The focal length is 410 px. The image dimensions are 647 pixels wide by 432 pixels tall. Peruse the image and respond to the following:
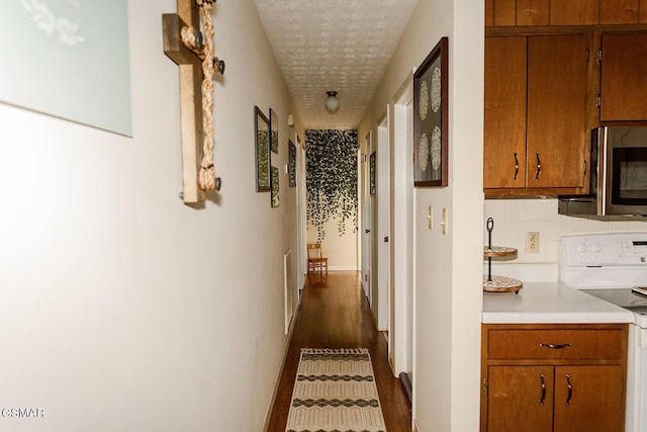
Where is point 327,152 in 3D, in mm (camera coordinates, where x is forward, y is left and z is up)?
(6984, -60, 1081)

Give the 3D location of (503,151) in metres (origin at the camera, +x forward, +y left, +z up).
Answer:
(1.83, -0.80, 0.29)

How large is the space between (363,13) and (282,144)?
4.85 ft

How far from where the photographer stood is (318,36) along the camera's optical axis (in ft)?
9.08

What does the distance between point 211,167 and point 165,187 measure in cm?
15

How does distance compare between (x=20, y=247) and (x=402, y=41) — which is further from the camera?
(x=402, y=41)

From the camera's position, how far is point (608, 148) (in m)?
1.81

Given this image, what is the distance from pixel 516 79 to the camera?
5.93 feet

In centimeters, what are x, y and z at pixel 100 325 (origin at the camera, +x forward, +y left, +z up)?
(76, 41, -20)

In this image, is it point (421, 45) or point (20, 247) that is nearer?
point (20, 247)

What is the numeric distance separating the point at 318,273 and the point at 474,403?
526 cm

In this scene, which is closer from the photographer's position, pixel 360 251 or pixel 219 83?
pixel 219 83

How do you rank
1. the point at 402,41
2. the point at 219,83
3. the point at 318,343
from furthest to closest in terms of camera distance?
the point at 318,343 → the point at 402,41 → the point at 219,83

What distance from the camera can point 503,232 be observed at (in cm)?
234

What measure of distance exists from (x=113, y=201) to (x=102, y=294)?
0.18 m

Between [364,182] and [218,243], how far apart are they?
4489 millimetres

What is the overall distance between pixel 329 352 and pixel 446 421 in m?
1.86

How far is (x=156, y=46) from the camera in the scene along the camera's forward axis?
3.32 ft

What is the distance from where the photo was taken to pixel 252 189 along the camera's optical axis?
7.19ft

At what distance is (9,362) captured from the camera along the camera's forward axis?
0.55 metres

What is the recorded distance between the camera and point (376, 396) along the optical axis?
9.43 feet

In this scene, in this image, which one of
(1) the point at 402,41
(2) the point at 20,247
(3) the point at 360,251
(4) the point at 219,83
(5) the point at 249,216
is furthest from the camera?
(3) the point at 360,251

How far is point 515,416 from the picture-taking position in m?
1.80
